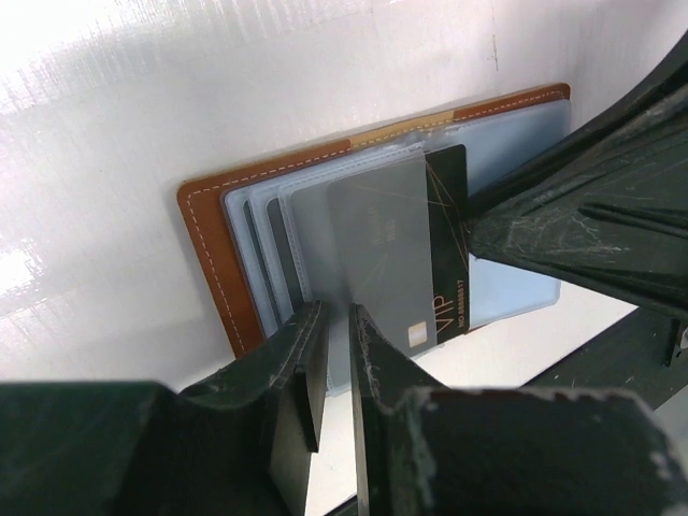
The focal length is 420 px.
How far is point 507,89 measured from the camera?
0.534ft

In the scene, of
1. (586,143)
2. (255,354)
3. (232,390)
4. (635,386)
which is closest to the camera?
(232,390)

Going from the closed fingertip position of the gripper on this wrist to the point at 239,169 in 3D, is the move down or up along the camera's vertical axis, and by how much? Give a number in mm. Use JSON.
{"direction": "up", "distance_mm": 44}

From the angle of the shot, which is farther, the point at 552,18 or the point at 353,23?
the point at 552,18

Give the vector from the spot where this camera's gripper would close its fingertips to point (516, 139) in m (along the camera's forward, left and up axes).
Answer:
(0.009, -0.068, 0.063)

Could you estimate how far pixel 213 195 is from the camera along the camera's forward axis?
125 mm

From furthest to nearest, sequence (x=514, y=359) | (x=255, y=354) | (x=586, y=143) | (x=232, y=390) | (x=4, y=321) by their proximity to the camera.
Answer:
1. (x=514, y=359)
2. (x=586, y=143)
3. (x=4, y=321)
4. (x=255, y=354)
5. (x=232, y=390)

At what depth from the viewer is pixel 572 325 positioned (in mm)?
254

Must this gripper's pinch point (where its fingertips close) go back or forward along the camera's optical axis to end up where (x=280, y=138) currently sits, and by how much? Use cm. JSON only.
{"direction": "back", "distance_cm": 1.8}

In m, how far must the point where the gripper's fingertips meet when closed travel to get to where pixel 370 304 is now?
0.014

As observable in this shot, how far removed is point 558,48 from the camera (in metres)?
0.166

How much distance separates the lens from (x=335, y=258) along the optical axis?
14.2 cm

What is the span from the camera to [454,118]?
0.506ft

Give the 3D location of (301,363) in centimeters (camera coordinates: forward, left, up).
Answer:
(9.3, 1.0, -2.2)

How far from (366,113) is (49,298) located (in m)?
0.112

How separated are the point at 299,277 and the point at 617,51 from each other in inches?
6.69

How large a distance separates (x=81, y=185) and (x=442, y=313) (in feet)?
0.437

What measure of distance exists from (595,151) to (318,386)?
0.110 m

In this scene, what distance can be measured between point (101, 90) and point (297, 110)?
0.053 meters

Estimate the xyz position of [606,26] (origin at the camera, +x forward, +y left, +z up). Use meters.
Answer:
(0.172, -0.107, 0.098)

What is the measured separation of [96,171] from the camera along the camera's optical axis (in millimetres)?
112

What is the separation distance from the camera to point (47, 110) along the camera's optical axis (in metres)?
0.103

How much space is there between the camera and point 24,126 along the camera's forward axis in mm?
102

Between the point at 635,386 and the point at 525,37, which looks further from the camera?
the point at 635,386

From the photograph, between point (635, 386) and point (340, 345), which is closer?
point (340, 345)

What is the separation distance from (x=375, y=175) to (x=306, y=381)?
0.070m

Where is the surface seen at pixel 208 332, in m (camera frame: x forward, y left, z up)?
(0.146, 0.049, -0.025)
